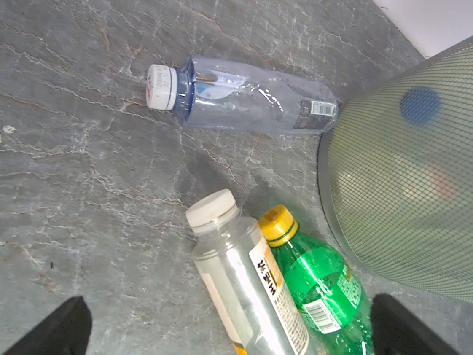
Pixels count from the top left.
Prompt: Before grasping, in my camera's picture, do I need to go up or down to point straight at the blue-labelled bottle at pixel (217,94)?
A. up
B. down
Response: A

Prompt: Report the distance the blue-labelled bottle at pixel (217,94) lies ahead of the fingertips along the gripper's heading.
A. 78 mm
B. 38 mm
C. 157 mm
D. 319 mm
Response: C

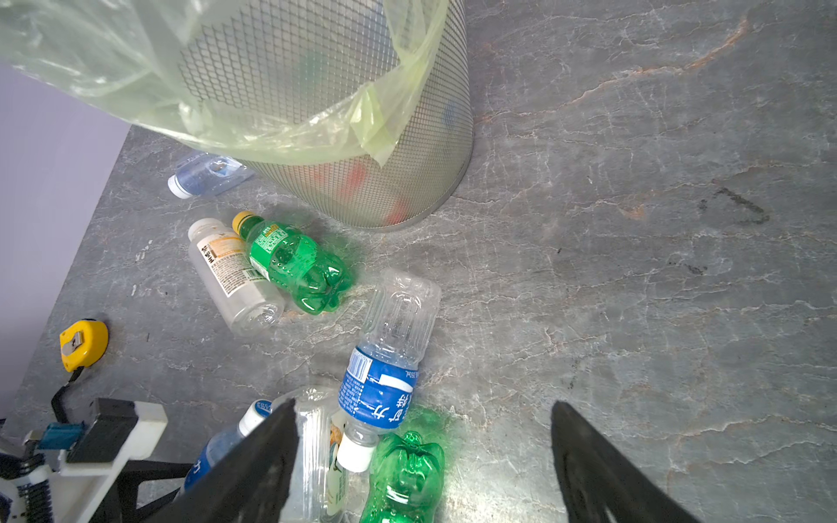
Prompt: Report the distance the white-labelled bottle at pixel (248,298) lies ahead of the fingertips along the gripper's heading.
A. 194 mm
B. 132 mm
Response: A

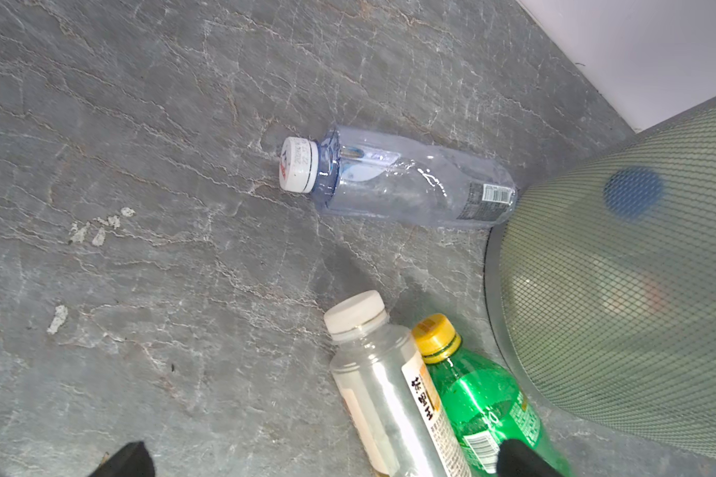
Prompt: Report the distance the green yellow-capped bottle at pixel (491,413) lies ahead of the fingertips along the gripper's heading.
A. 100 mm
B. 399 mm
C. 50 mm
D. 200 mm
Response: A

